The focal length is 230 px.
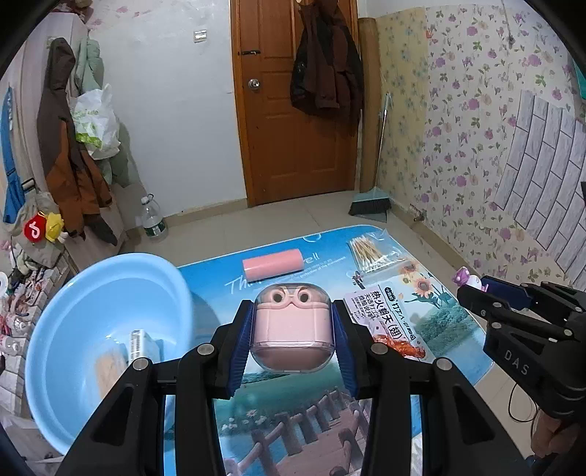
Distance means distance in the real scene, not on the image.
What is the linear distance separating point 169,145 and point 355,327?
5.056ft

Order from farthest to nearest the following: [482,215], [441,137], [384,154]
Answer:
[384,154] > [441,137] > [482,215]

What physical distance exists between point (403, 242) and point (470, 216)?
46.1cm

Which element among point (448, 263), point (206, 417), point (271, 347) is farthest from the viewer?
point (448, 263)

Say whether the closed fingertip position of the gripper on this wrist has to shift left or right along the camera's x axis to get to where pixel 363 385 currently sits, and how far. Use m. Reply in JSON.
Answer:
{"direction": "right", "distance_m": 0.022}

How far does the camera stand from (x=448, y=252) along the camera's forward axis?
109.3 centimetres

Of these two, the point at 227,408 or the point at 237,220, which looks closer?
the point at 227,408

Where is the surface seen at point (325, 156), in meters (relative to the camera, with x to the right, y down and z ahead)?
(0.246, -0.689, 1.587)

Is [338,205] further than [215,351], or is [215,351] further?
[338,205]

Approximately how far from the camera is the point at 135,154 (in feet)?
3.677

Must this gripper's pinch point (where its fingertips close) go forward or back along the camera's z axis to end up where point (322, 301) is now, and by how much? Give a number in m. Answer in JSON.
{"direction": "back", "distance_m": 0.024}

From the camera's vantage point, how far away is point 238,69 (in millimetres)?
1032

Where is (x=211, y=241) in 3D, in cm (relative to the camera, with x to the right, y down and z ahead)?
(-51.0, -4.1, 135.2)

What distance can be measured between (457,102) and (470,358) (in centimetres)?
120.3

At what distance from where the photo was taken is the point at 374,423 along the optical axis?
43 millimetres

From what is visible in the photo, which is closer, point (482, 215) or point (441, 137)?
point (482, 215)

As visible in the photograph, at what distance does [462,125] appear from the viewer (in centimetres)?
76.9

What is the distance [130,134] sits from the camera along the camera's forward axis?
102.6cm

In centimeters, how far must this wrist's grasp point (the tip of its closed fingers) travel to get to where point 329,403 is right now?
13.5

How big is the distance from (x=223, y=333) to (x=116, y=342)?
26.2cm

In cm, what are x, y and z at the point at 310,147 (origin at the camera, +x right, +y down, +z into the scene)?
(13.0, -72.6, 151.4)

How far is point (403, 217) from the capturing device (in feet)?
4.649

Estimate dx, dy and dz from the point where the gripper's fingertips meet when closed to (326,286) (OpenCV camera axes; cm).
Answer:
(4.9, 1.9, 18.4)

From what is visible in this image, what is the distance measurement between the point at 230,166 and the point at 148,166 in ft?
1.916

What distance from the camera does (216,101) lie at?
1128mm

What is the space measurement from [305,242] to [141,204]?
52.00 inches

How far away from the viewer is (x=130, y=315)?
24.0 centimetres
